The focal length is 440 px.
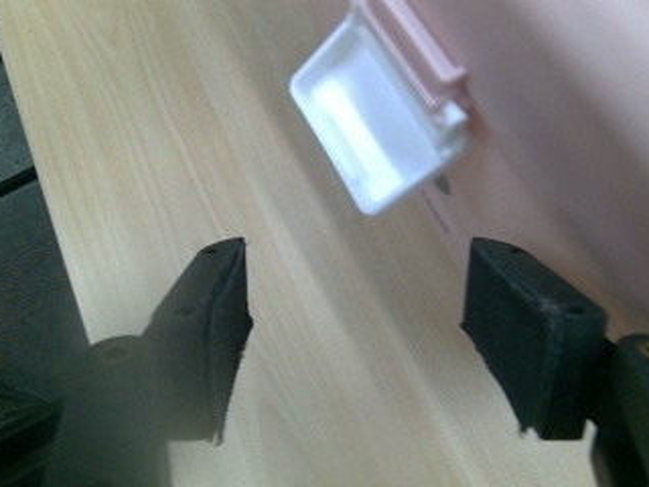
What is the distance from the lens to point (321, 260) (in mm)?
216

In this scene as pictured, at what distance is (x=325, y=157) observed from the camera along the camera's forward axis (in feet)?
0.740

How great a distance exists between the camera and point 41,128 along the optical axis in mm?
257

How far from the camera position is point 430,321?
20.3 cm

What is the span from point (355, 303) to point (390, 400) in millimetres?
46

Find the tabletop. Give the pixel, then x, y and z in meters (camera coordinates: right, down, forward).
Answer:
(195, 153), at (-0.070, -0.049, 0.238)

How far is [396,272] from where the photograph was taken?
0.210 m

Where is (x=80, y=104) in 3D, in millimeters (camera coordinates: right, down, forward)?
(-144, -82, 256)

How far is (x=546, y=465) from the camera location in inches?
7.31

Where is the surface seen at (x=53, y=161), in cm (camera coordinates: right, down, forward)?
(-15.7, -4.8, 25.1)

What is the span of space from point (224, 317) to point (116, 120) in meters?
0.214

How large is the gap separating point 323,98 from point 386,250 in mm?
105

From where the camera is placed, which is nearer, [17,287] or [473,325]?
[473,325]

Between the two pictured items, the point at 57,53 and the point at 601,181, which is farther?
the point at 57,53

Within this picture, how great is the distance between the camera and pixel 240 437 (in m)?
0.204

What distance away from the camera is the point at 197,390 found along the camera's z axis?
0.241 feet
